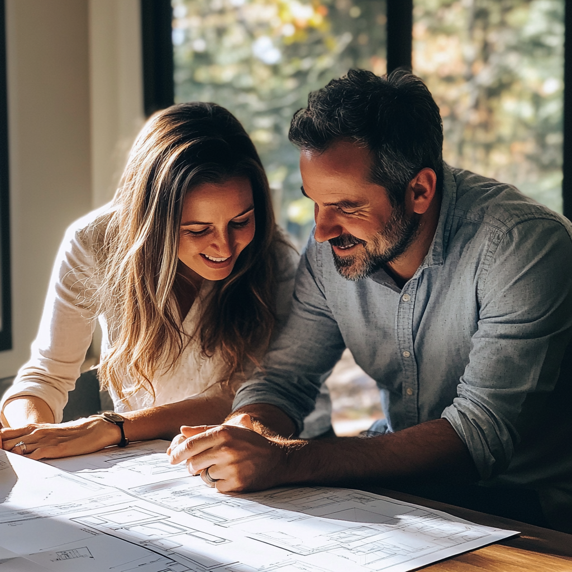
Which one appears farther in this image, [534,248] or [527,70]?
[527,70]

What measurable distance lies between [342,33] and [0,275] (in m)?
1.82

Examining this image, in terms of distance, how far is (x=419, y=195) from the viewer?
144 centimetres

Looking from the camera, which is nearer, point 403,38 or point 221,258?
point 221,258

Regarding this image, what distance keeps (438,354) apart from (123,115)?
1.92m

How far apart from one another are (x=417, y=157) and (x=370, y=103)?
142 mm

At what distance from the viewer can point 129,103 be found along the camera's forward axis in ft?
9.57

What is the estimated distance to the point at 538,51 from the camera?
2551mm

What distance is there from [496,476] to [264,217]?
2.44ft

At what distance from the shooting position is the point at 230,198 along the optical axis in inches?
58.2

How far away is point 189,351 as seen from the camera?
1.68m

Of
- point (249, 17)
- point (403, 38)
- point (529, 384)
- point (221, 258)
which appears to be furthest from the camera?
point (249, 17)

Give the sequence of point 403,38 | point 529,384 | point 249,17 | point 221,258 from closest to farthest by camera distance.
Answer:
1. point 529,384
2. point 221,258
3. point 403,38
4. point 249,17

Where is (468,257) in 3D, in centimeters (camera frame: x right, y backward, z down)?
(36, -139, -6)

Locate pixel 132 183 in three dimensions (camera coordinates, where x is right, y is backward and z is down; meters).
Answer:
(-0.34, -1.58, -0.23)

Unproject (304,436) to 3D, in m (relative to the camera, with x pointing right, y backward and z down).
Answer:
(0.05, -1.92, 0.41)

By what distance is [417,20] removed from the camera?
9.01 feet

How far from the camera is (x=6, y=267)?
2525mm

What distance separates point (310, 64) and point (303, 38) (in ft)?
0.38

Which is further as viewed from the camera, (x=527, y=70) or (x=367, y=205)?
(x=527, y=70)

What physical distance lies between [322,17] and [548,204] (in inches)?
55.1

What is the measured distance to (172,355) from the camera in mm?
1649

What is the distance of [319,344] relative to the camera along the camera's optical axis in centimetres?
159
